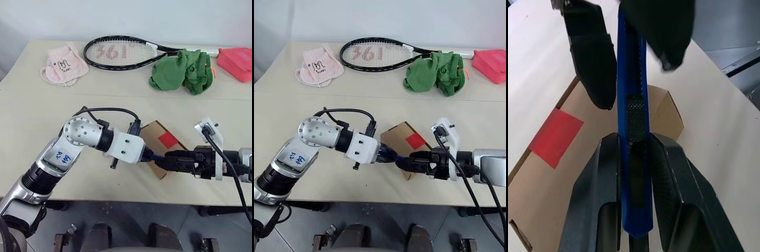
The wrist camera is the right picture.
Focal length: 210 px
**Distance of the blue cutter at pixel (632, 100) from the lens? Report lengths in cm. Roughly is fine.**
roughly 10 cm

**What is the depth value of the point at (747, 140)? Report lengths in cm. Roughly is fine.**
roughly 17 cm

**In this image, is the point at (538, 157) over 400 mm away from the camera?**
no

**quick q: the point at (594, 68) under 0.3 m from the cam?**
yes

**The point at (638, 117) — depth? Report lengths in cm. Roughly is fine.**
roughly 10 cm

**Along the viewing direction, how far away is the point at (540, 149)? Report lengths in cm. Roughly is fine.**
roughly 18 cm

